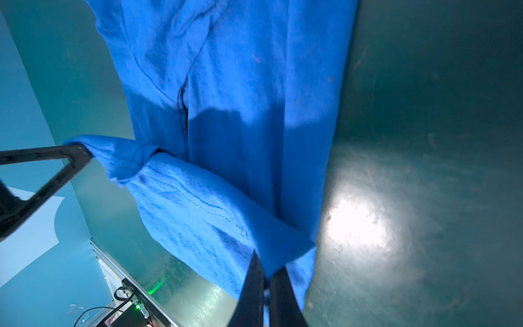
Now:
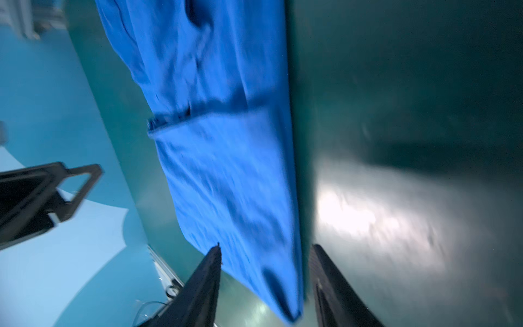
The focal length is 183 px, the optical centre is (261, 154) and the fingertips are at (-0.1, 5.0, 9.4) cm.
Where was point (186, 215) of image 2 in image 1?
[154, 216]
